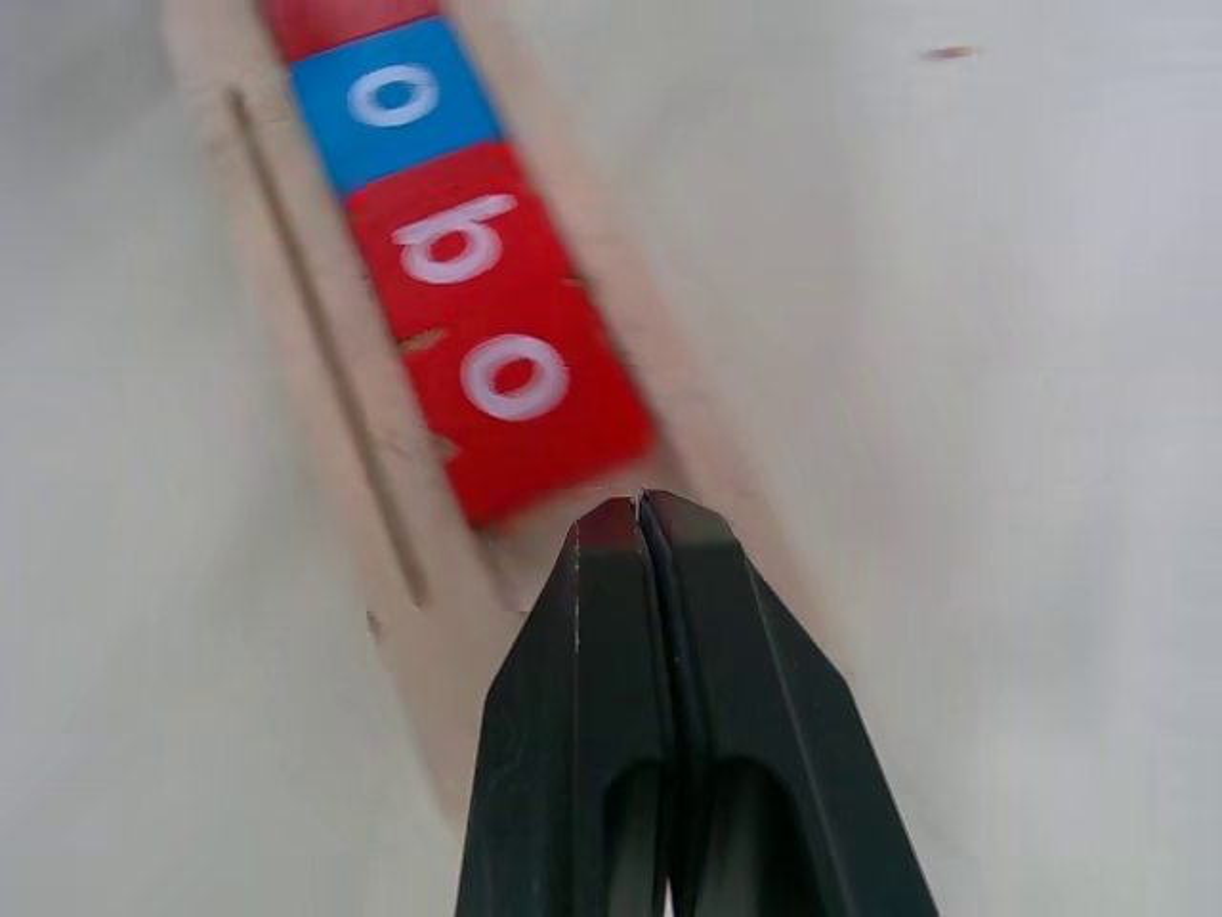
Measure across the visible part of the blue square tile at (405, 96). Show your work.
Real size ≈ 2.8 cm
Endpoints: (314, 131), (472, 72)
Size in pixels = √((472 − 314)² + (131 − 72)²) = 169 px
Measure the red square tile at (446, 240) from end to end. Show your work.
Real size ≈ 2.8 cm
Endpoints: (370, 269), (543, 205)
Size in pixels = √((543 − 370)² + (269 − 205)²) = 184 px
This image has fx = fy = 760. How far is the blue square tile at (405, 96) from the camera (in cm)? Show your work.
Distance from the camera = focal length × real size / size in pixels = 760 × 2.8 / 169 = 12.6 cm
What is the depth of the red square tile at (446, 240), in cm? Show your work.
Distance from the camera = focal length × real size / size in pixels = 760 × 2.8 / 184 = 11.6 cm
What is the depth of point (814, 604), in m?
0.109
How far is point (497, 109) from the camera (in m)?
0.123
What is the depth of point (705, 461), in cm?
11.0
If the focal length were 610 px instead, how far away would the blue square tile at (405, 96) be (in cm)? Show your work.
Distance from the camera = focal length × real size / size in pixels = 610 × 2.8 / 169 = 10.1 cm
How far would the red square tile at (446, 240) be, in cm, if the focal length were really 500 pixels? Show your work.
Distance from the camera = focal length × real size / size in pixels = 500 × 2.8 / 184 = 7.6 cm
